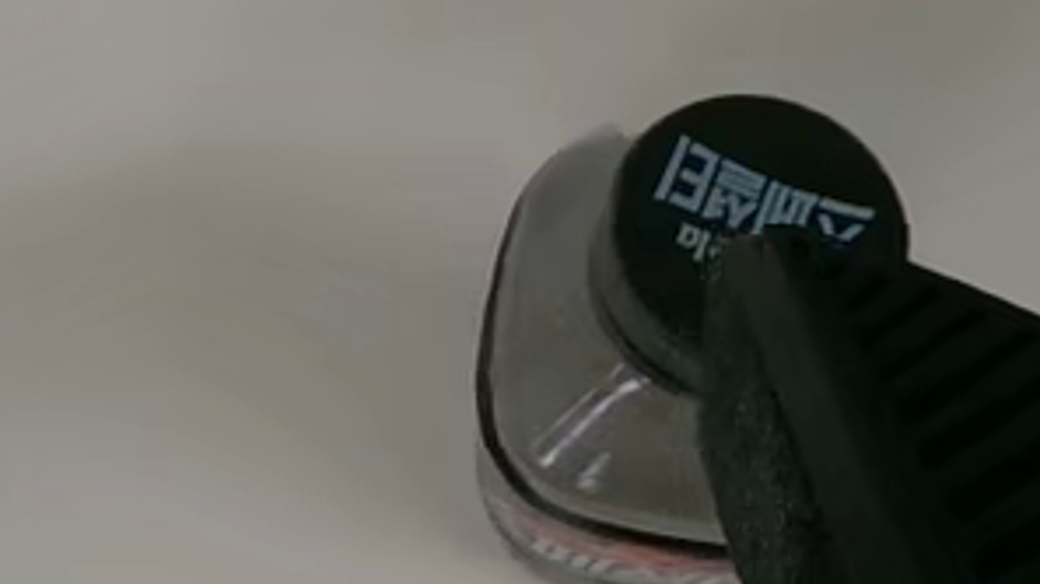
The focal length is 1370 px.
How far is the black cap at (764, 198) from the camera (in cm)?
18.4
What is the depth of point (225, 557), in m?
0.322
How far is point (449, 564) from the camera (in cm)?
32.0
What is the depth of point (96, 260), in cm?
35.4
